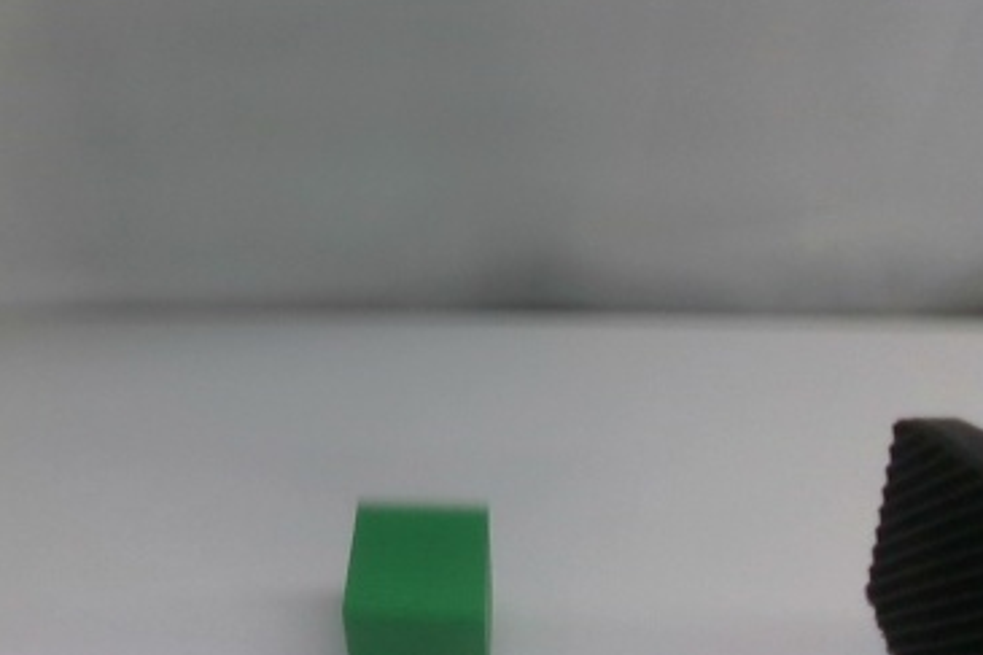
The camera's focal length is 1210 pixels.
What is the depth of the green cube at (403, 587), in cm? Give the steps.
Real span: about 5.1 cm
Edges: (346, 587), (491, 587)
Span in the image = 491 - 346 = 145 px
Distance from the camera = focal length * real span / span in the image = 1210 * 5.1 / 145 = 42.6 cm
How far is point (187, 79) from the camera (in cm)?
58.5
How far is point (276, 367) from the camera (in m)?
0.614
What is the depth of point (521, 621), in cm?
47.5
